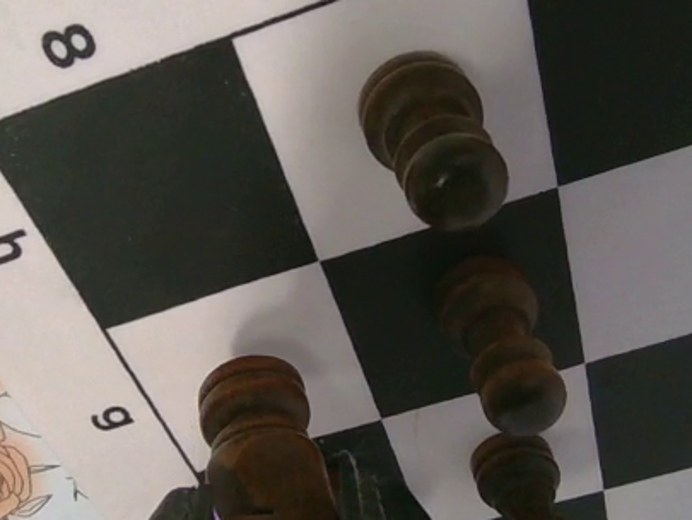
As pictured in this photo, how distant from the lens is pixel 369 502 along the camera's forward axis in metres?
0.09

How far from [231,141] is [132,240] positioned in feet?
0.07

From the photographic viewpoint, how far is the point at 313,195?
0.352ft

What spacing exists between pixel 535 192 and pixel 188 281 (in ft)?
0.18

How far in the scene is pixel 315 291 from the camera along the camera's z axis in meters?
0.12

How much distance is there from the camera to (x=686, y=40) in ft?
0.33

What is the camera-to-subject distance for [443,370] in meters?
0.13

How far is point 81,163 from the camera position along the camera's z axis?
10.0 centimetres

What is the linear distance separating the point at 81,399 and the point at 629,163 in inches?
3.77

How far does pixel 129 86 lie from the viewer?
0.09 meters

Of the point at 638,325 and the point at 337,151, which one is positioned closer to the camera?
the point at 337,151

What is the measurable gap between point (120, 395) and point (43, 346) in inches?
0.63

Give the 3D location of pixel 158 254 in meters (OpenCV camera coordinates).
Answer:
(-0.029, -0.001, 0.109)

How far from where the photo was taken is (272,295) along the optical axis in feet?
0.38

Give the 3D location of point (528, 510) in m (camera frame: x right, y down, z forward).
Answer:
(0.032, 0.044, 0.131)

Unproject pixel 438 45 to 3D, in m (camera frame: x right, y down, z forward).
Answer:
(0.012, -0.028, 0.097)

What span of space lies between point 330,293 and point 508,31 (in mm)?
47

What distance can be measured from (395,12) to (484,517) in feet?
0.35

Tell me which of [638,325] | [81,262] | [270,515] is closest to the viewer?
[270,515]

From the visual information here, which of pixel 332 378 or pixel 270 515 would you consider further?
pixel 332 378

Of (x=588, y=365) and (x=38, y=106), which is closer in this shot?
(x=38, y=106)

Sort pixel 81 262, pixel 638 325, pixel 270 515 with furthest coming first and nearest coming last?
pixel 638 325
pixel 81 262
pixel 270 515

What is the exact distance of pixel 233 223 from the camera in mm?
108
